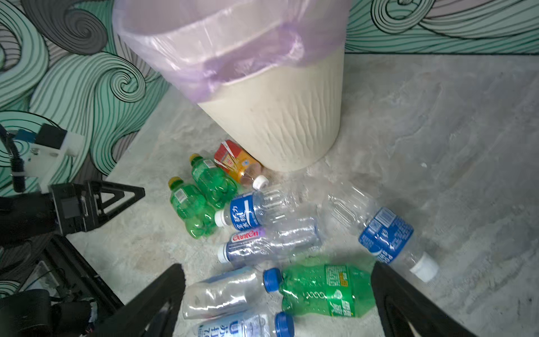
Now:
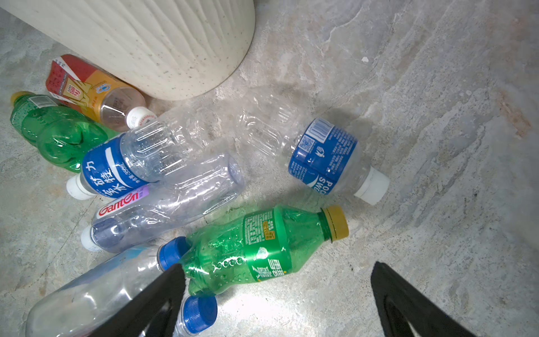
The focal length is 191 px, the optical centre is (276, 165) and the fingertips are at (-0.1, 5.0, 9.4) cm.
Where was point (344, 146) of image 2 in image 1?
[403, 233]
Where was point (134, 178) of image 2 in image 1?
[255, 221]
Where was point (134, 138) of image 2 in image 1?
[262, 197]
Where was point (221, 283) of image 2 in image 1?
[305, 308]
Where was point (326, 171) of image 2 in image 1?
[389, 248]
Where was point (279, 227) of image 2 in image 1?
[350, 279]
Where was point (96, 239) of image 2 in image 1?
[227, 255]
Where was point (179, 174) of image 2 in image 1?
[283, 225]
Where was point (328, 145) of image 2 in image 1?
[391, 230]
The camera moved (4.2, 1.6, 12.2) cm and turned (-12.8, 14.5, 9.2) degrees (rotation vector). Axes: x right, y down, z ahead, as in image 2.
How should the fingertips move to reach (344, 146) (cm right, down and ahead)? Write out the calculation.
Match in image 1: (403, 233)
Lens distortion: small, but non-square pixels can throw off triangulation
Depth by eye: about 16.7 cm
Right of the camera: about 6.0 cm
Down from the camera: about -1.5 cm
Offset = (right, down, depth) - fingertips = (6.0, -1.5, 16.7) - (-0.1, 5.0, 9.4) = (6.1, -6.5, 7.3) cm
Between the fingers? no
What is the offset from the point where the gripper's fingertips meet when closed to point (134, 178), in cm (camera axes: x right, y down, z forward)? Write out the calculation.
Match in image 1: (255, 221)
Lens distortion: small
Without the rotation = (255, 221) rotated by (12.8, -14.5, -9.2) degrees = (212, 185)
Disparity in x = 212 - 134 = 78 px
Pixels from centre = 212 - 276 = -64 px
Depth = (focal length * move right - pixels from centre * move ahead) / disparity = (191 * 4.2 - (-64) * 12.2) / 78 = (802.2 - (-780.8)) / 78 = 1583 / 78 = 20.3 cm
Right of the camera: about -15.3 cm
Down from the camera: about 1.3 cm
Offset = (right, down, depth) - fingertips = (-15.3, 1.3, 20.3) - (-0.1, 5.0, 9.4) = (-15.2, -3.7, 10.9) cm
Between the fingers? no
